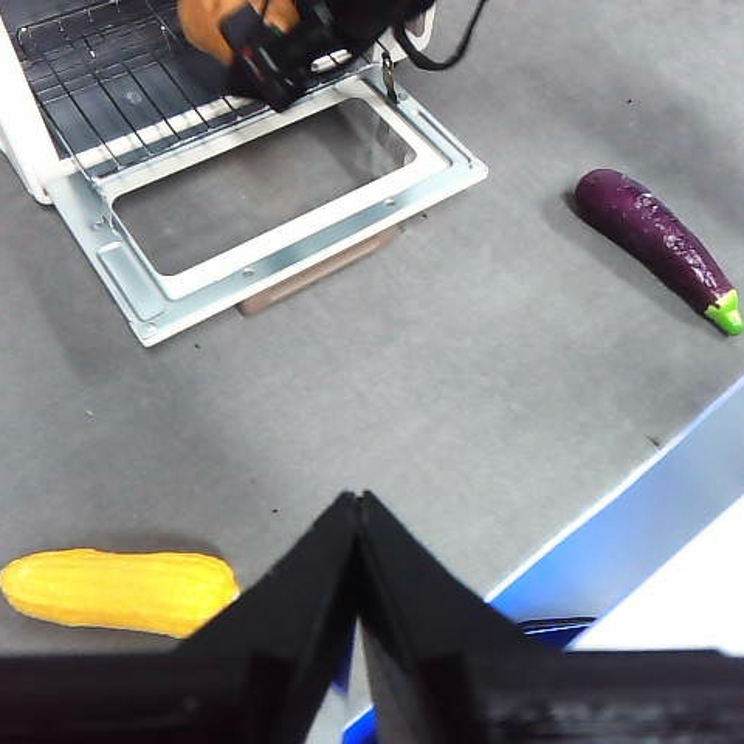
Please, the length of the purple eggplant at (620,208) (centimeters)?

It's 15.4 centimeters long.

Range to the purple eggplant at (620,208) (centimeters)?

55.9 centimeters from the camera.

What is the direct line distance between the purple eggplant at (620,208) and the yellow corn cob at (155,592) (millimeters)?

It comes to 441 millimeters.

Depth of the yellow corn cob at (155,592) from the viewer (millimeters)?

Looks like 390 millimeters.

